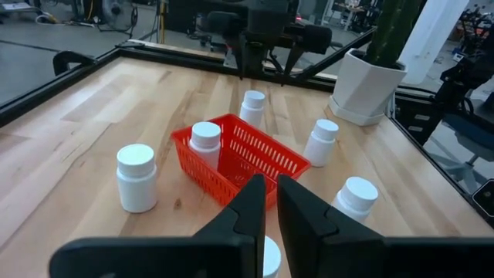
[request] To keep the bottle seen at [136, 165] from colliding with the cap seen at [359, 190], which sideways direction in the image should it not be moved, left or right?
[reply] Right
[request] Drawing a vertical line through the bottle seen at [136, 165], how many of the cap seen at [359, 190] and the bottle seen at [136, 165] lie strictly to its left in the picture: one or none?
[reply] None
